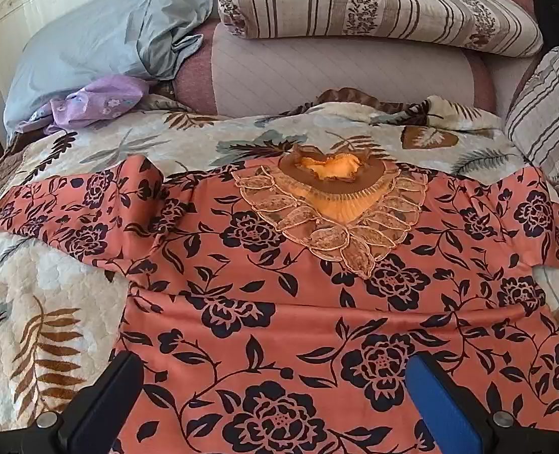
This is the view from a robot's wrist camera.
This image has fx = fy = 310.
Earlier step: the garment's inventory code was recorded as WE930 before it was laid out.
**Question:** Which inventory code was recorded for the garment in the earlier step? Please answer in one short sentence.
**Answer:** The recorded inventory code was WE930.

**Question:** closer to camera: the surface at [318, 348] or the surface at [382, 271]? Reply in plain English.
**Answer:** The surface at [318, 348], by the look of it.

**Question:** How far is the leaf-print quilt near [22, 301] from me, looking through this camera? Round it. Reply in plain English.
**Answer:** It's roughly 27 cm from the lens.

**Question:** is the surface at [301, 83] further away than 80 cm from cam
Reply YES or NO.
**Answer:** NO

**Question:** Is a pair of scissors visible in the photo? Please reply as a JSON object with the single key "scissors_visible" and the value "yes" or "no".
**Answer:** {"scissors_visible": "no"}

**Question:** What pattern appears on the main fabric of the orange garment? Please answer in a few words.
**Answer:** Dark flowers and leafy vines

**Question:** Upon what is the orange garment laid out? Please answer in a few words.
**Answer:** A cream quilt with leaf prints

